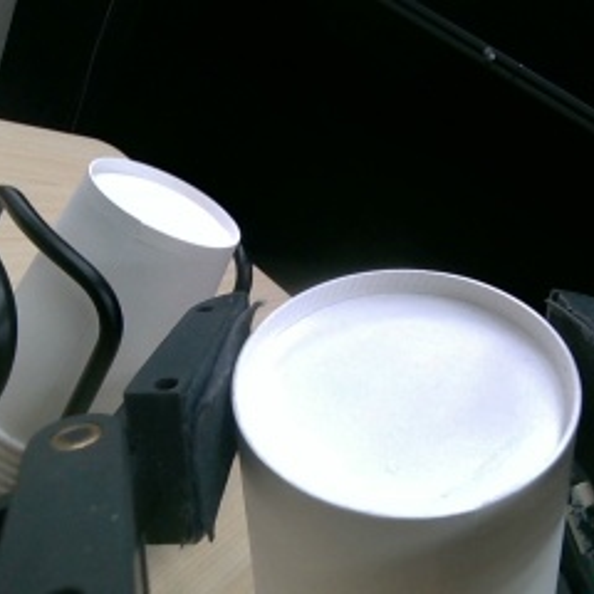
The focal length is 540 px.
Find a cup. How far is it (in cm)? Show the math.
Location: (409, 421)
Opposite edges: (238, 431), (575, 431)
Size in the image = 575 - 238 = 337 px
Physical size ≈ 4.9 cm
Depth = focal length · physical size / size in the image = 540 · 4.9 / 337 = 7.9 cm
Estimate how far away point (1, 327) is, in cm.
12.1
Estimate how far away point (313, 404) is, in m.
0.09
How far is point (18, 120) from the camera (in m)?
1.31
